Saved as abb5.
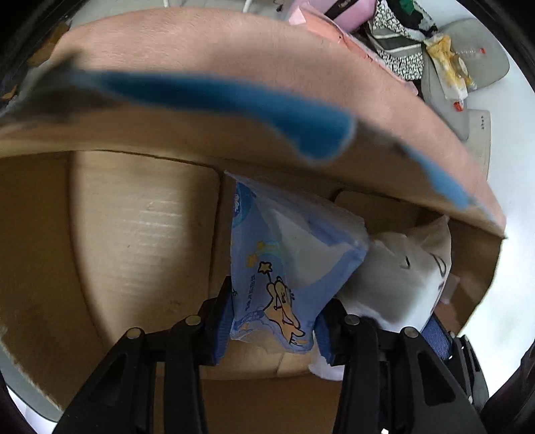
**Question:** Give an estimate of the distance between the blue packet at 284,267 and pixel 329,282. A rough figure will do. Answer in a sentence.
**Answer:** That's roughly 1 inch.

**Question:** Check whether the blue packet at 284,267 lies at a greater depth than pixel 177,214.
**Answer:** No

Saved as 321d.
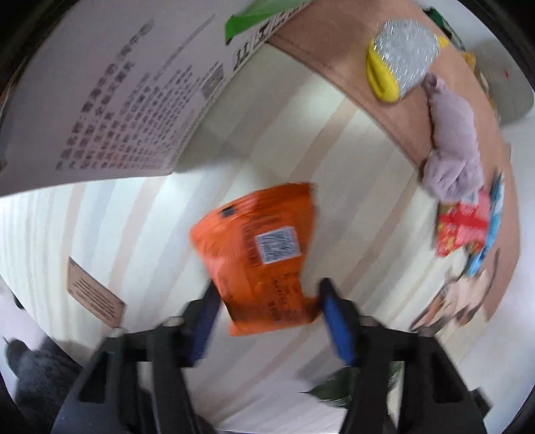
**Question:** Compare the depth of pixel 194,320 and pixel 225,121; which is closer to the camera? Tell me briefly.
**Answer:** Pixel 194,320, by the look of it.

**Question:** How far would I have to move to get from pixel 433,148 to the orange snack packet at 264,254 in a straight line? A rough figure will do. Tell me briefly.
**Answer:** Estimated: 7 inches.

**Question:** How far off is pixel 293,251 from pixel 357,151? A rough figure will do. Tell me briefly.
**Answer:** 3 inches

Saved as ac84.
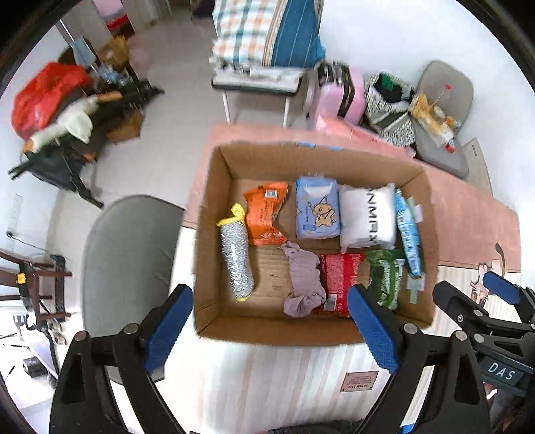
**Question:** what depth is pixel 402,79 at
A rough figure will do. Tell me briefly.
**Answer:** Roughly 30 inches.

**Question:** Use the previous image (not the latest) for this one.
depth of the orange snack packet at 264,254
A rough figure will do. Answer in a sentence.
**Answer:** That's 3 inches.

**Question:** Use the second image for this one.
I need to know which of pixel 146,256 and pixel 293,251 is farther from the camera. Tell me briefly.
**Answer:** Pixel 146,256.

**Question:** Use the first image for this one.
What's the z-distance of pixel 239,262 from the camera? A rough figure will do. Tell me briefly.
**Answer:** Depth: 4 inches.

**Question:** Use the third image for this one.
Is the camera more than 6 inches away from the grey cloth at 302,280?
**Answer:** Yes

